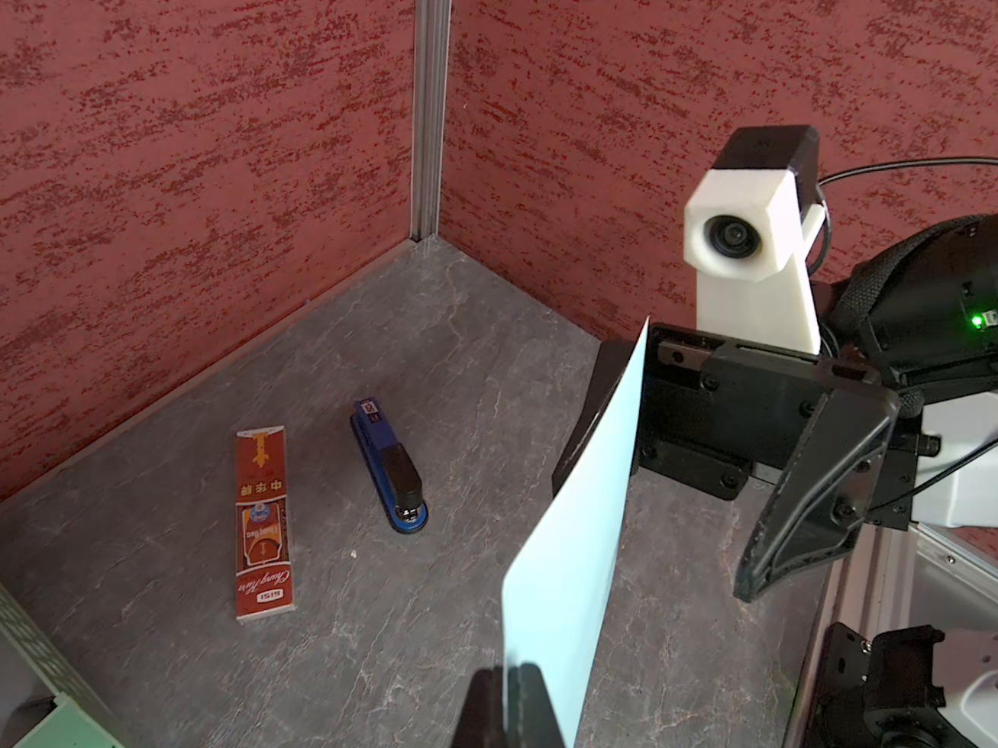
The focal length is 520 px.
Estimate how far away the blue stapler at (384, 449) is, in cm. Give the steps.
Actual span: about 15.2 cm
Opposite edges: (364, 399), (417, 530)
Span in the image = sqrt((417 - 364)^2 + (530 - 399)^2) = 141 px
Depth = focal length * actual span / span in the image = 520 * 15.2 / 141 = 56.1 cm
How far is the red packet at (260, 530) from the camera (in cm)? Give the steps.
Actual span: about 18.9 cm
Opposite edges: (255, 429), (265, 614)
Span in the image = sqrt((265 - 255)^2 + (614 - 429)^2) = 185 px
Depth = focal length * actual span / span in the image = 520 * 18.9 / 185 = 53.1 cm
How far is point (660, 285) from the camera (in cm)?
70.0
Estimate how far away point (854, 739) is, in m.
0.45
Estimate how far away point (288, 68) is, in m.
0.54
